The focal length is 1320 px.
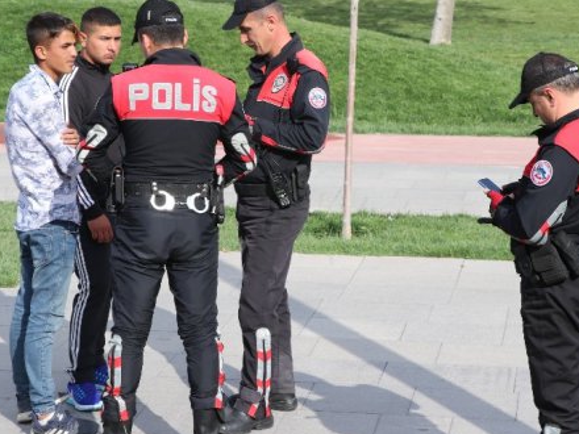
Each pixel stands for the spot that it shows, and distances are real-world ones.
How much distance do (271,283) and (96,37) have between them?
144 centimetres

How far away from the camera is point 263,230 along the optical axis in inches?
248

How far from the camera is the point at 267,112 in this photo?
6.24 m

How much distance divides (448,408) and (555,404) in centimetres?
161

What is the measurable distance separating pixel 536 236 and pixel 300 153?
1602mm

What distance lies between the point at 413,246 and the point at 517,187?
16.3 feet

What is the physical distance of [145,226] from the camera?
5.56m

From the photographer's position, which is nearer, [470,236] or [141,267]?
[141,267]

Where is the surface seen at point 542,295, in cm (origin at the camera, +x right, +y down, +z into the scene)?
(97, 30, 506)

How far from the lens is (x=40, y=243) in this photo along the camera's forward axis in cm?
606

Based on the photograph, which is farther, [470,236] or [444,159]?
[444,159]

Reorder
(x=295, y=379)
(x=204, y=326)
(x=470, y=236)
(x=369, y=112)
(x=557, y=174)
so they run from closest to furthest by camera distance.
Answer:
(x=557, y=174) < (x=204, y=326) < (x=295, y=379) < (x=470, y=236) < (x=369, y=112)

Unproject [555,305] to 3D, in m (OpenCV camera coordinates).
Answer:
(1.02, 0.34, 5.04)

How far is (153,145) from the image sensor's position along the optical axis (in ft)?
18.1

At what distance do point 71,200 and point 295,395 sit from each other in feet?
5.24

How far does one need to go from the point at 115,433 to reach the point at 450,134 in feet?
35.4

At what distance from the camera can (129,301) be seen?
5.67 m

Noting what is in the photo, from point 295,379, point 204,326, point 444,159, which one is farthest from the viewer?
point 444,159

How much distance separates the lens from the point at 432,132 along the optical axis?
52.9 feet

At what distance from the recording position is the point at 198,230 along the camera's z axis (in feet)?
18.5

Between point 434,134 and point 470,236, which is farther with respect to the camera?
point 434,134

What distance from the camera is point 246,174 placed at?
19.8 feet

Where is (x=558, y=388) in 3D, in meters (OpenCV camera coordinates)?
(1.04, 0.66, 5.07)
